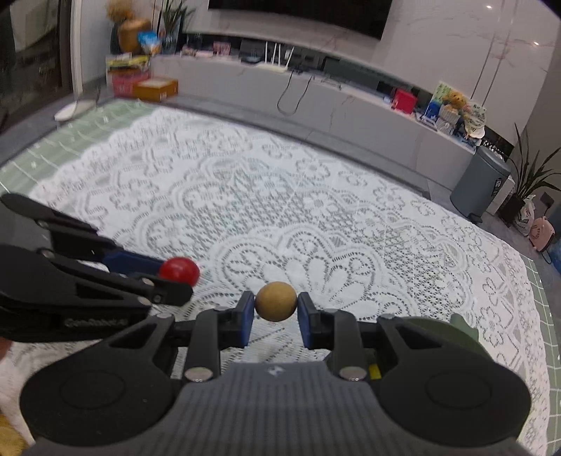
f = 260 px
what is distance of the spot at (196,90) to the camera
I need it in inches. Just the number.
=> 64.6
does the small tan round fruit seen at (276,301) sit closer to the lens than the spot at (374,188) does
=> yes
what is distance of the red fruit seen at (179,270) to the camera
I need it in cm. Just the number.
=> 17.5
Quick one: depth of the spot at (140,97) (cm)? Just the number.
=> 158.0
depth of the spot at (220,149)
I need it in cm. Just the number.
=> 42.0
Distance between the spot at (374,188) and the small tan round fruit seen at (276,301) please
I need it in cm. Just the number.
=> 35.1
